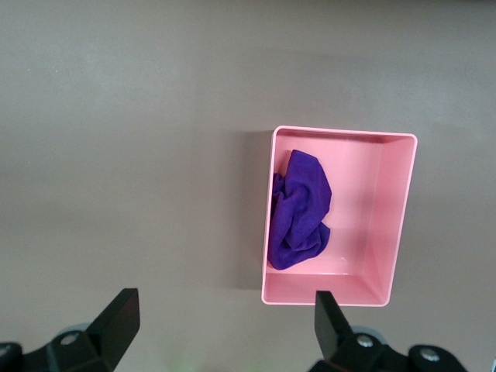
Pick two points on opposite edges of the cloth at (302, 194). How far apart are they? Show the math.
Physical size ≈ 22.5 cm
Opposite edges: (296, 263), (306, 154)
Apparent size = sqrt((306 - 296)^2 + (263 - 154)^2) = 109 px
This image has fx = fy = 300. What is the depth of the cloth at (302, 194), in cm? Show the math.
Depth = focal length * physical size / apparent size = 300 * 22.5 / 109 = 61.9 cm
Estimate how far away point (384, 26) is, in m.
0.544
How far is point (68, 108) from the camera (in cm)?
55.0
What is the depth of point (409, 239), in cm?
63.6
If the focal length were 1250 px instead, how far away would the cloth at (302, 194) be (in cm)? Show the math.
Depth = focal length * physical size / apparent size = 1250 * 22.5 / 109 = 258.0 cm
